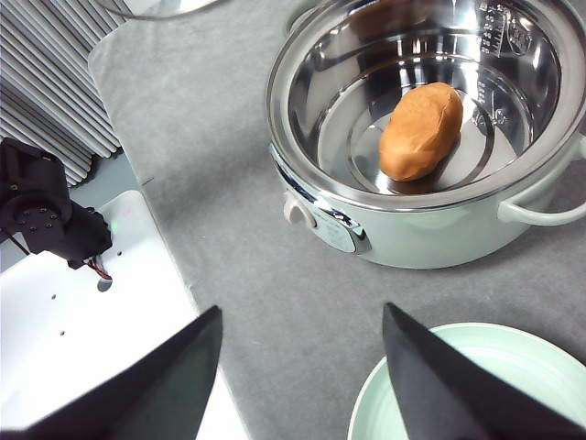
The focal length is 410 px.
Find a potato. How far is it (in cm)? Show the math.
Position in the image: (419, 135)
Edge pixels: (397, 180), (445, 83)
Span in pixels = sqrt((445 - 397)**2 + (180 - 83)**2) = 108 px
True span ~ 8.9 cm
Depth = focal length * true span / span in pixels = 410 * 8.9 / 108 = 33.8 cm
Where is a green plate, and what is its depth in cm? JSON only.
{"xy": [517, 357], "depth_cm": 32.6}
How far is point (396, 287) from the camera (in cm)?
38.7
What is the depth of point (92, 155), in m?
1.626
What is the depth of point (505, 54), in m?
0.358
